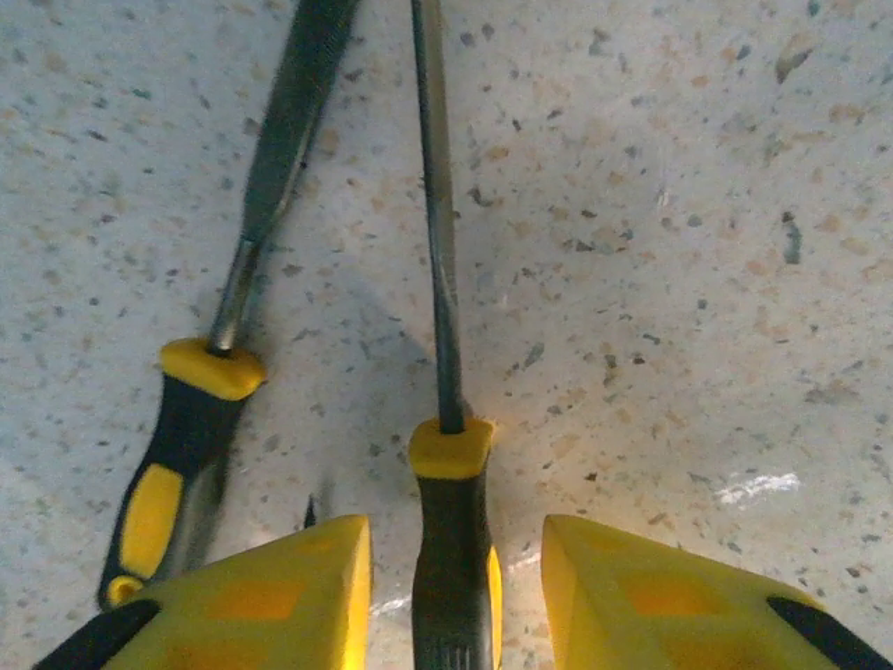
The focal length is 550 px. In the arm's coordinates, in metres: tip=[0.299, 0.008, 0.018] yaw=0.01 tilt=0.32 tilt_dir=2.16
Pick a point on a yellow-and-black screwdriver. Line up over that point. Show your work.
Yellow-and-black screwdriver: at (456, 585)
Where the gripper would land: (456, 543)
Gap right in the picture ~ 0.001 m
Gap up in the picture ~ -0.003 m
Picture right, in the arm's axes = (cos(yaw), sin(yaw)) = (cos(0.01), sin(0.01)) = (1.000, 0.010)
Picture up, in the arm's axes = (-sin(yaw), cos(yaw)) = (-0.010, 1.000)
Move = gap right * picture right + gap up * picture up = 0.001 * (1.000, 0.010) + (-0.003) * (-0.010, 1.000) = (0.001, -0.003) m
Goal = tip + move = (0.299, 0.008) + (0.001, -0.003) = (0.300, 0.005) m
Distance to move = sqrt(0.001**2 + (-0.003)**2) = 0.003 m
Lined up to begin with (within 0.02 m)? 0.003 < 0.02, so yes
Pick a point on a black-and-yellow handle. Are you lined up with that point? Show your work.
Black-and-yellow handle: at (175, 492)
Where the gripper would land: (456, 543)
Gap right in the picture ~ -0.050 m
Gap up in the picture ~ 0.008 m
Picture right, in the arm's axes = (cos(yaw), sin(yaw)) = (cos(0.01), sin(0.01)) = (1.000, 0.010)
Picture up, in the arm's axes = (-sin(yaw), cos(yaw)) = (-0.010, 1.000)
Move = gap right * picture right + gap up * picture up = -0.050 * (1.000, 0.010) + 0.008 * (-0.010, 1.000) = (-0.050, 0.007) m
Goal = tip + move = (0.299, 0.008) + (-0.050, 0.007) = (0.249, 0.015) m
Distance to move = sqrt((-0.050)**2 + 0.007**2) = 0.050 m
Lined up (within 0.02 m)? 0.050 >= 0.02, so no
